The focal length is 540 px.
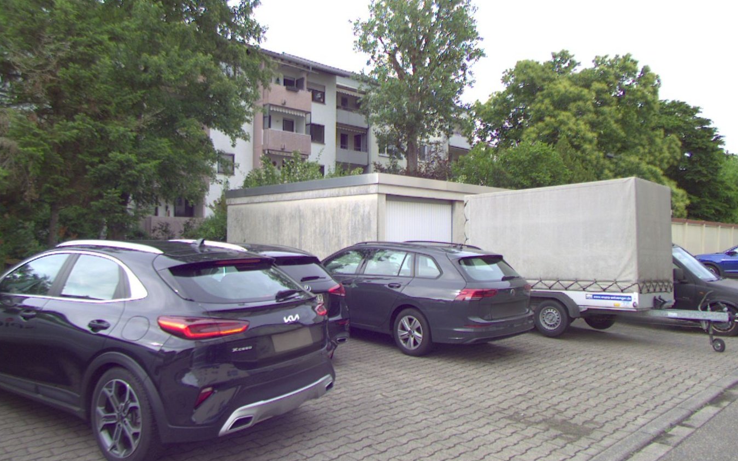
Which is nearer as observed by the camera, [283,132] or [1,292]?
[1,292]

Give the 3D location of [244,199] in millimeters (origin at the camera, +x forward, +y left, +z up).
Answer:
(14232, 3319, 796)

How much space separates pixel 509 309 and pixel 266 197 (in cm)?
789

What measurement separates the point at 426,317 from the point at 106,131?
8.74 m

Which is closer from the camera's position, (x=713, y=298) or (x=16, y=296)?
(x=16, y=296)

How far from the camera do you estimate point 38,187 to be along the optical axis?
1111cm

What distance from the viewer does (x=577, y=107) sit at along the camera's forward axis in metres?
32.9

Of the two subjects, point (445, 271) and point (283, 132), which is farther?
point (283, 132)

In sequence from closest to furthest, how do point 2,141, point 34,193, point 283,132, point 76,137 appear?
point 2,141
point 34,193
point 76,137
point 283,132

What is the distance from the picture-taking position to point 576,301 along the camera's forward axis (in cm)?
903

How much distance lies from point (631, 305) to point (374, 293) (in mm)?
3913

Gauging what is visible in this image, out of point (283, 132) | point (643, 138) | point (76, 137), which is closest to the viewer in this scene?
point (76, 137)

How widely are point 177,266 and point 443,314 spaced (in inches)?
160

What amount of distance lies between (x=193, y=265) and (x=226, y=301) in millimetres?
375

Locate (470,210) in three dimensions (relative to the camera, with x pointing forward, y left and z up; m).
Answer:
(10.60, -1.91, 0.37)

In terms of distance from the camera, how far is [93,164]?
11870mm

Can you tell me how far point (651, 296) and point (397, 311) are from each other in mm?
4014

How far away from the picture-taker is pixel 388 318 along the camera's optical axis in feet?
25.3

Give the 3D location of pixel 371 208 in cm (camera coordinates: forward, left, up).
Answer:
(1107, -3, 43)

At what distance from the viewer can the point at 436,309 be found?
7.15 metres

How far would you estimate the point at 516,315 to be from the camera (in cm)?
726

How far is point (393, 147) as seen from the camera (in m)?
36.4

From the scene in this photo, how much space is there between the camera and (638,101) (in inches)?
1396
